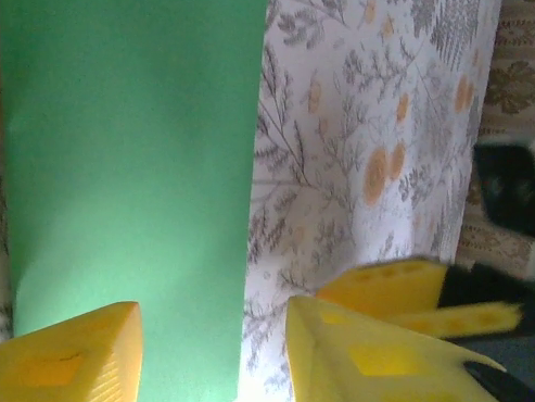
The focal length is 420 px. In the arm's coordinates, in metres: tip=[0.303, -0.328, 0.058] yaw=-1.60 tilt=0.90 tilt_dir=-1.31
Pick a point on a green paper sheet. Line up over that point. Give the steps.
Green paper sheet: at (131, 9)
Spot straight below the gripper: (108, 269)
Error right in the image ≈ 0.011 m
Error up in the image ≈ 0.069 m
Image right, in the arm's axes = (cos(yaw), sin(yaw)) = (cos(-1.60), sin(-1.60)) = (-0.029, -1.000)
Image up, in the arm's axes = (-sin(yaw), cos(yaw)) = (1.000, -0.029)
Move = error right × image right + error up × image up = 0.011 × (-0.029, -1.000) + 0.069 × (1.000, -0.029) = (0.069, -0.013) m
New position = tip + move = (0.303, -0.328) + (0.069, -0.013) = (0.372, -0.341) m
Length of the move = √(0.069² + (-0.013)²) = 0.070 m
Lined up before the move (within 0.02 m)? 0.070 ≥ 0.02, so no
